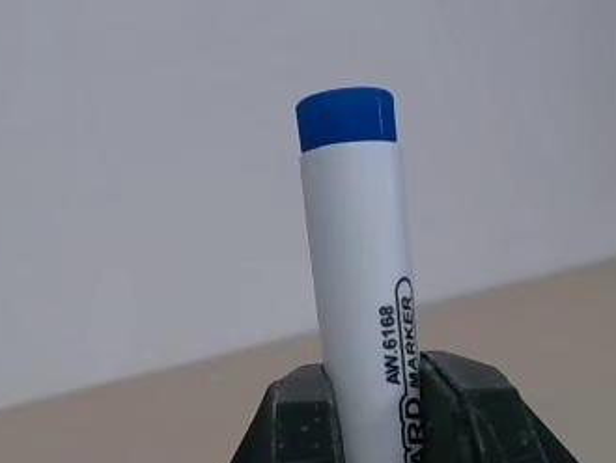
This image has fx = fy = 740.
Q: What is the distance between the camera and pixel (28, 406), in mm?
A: 518 mm
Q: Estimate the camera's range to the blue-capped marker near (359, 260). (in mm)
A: 93 mm
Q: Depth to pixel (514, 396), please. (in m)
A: 0.079 m
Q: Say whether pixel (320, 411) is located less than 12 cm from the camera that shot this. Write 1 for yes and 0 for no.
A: 1
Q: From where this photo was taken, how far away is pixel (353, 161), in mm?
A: 93 mm
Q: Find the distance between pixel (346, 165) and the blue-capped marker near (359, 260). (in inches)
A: 0.5 in
